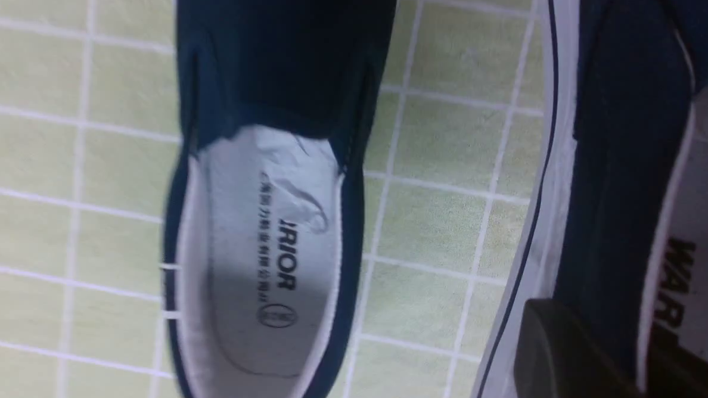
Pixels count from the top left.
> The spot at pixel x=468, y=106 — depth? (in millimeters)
239 millimeters
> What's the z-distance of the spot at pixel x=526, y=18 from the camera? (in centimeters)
23.2 centimeters
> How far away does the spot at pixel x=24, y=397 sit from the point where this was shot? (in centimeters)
28.1 centimeters
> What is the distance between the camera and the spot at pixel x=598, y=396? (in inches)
3.3 inches
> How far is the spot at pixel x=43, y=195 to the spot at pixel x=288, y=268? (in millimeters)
130 millimeters
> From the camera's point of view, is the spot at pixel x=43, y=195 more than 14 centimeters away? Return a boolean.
true
